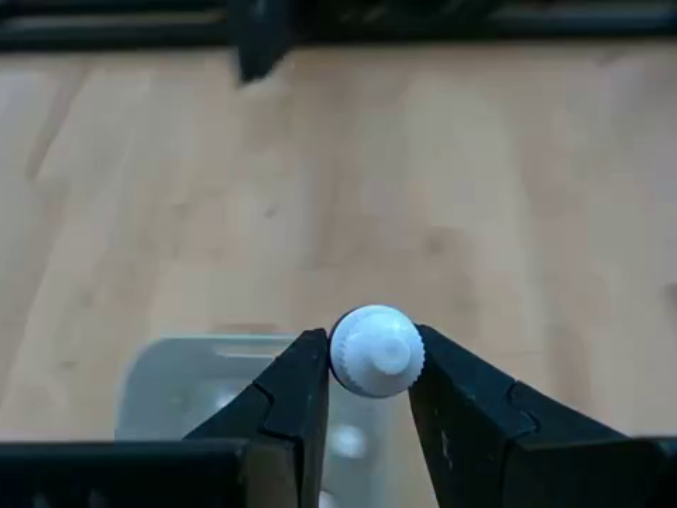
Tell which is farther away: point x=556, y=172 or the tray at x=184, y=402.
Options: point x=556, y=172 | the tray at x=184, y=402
point x=556, y=172
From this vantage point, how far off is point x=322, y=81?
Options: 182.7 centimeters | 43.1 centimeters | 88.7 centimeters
43.1 centimeters
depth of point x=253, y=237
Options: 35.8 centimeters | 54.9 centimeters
35.8 centimeters
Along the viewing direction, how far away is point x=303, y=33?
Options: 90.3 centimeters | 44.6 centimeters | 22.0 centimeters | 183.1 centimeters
44.6 centimeters
